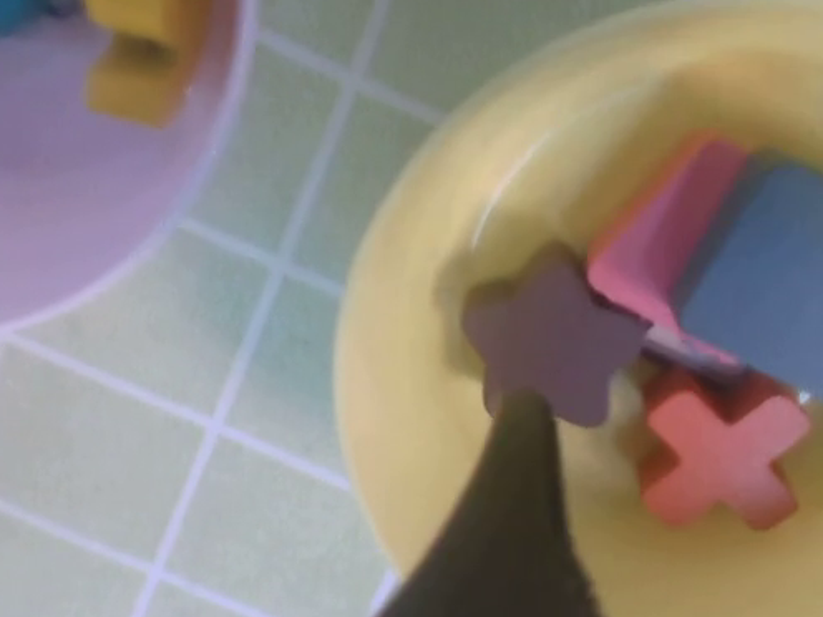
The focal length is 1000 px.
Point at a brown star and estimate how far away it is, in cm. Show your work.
Pixel: (553, 335)
Edge pixels: (480, 285), (608, 404)
Apparent size = sqrt((608 - 480)**2 + (404 - 285)**2) = 175 px
True size ~ 3.2 cm
Depth = focal length * true size / apparent size = 1000 * 3.2 / 175 = 18.3 cm
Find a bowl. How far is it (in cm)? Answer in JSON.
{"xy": [407, 277], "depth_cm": 18.1}
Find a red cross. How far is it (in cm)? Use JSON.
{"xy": [720, 451], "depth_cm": 18.9}
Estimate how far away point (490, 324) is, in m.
0.185
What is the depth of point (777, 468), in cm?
19.3
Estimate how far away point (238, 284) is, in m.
0.207
